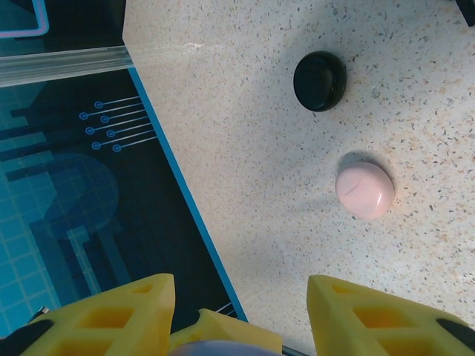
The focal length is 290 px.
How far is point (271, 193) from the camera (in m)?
0.377
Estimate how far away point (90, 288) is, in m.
0.563
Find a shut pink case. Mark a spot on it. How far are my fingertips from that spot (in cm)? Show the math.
Where the fingertips would meet: pixel (242, 288), depth ≈ 9.3 cm
Shut pink case: pixel (364, 190), depth ≈ 23.4 cm
Forward = object depth - fingertip depth = 23.4 - 9.3 = 14.1 cm
Right of the fingertips ≈ 10.0 cm
Down from the fingertips ≈ -2.7 cm
Distance = sqrt(forward^2 + right^2 + down^2) = sqrt(14.1^2 + 10.0^2 + (-2.7)^2) = 17.5 cm
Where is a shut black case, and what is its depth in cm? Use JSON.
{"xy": [318, 80], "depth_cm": 23.5}
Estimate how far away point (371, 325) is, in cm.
6.8
